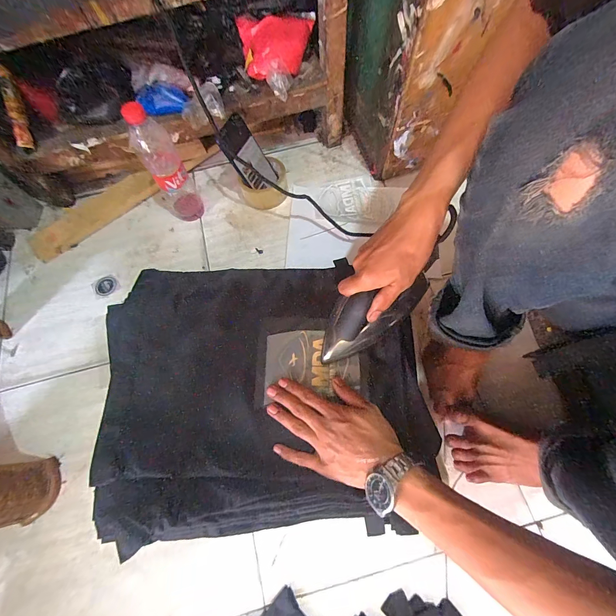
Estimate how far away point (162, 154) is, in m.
0.531
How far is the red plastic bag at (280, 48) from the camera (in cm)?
54.9
